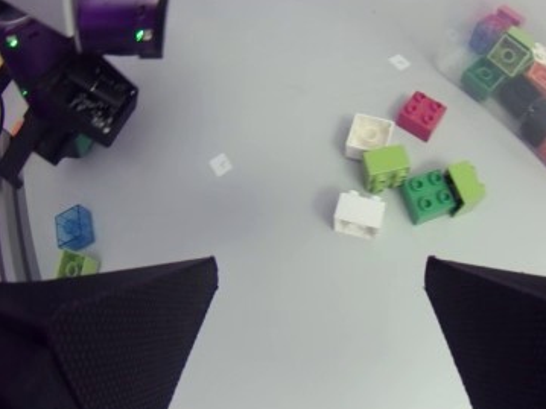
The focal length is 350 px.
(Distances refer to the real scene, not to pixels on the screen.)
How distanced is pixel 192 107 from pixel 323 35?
0.156 m

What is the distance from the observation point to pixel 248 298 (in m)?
0.249

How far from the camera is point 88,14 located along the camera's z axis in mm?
143

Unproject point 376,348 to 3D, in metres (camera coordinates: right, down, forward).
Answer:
(0.069, 0.103, 0.220)

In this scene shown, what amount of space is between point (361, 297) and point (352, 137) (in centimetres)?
12.2

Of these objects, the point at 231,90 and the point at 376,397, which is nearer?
the point at 376,397

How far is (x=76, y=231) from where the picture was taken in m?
0.270

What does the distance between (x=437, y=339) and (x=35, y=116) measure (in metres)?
0.340

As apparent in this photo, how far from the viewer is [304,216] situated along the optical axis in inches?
10.41

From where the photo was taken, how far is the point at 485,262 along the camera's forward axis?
0.225 m

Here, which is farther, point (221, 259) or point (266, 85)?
point (266, 85)

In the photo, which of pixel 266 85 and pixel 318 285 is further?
pixel 266 85

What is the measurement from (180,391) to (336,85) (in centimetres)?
29.4

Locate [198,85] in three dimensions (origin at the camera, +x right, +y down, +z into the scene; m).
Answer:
(-0.078, -0.118, 0.332)

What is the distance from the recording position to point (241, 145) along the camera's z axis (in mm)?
297

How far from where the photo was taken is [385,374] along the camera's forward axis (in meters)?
0.212

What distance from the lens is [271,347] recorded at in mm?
233
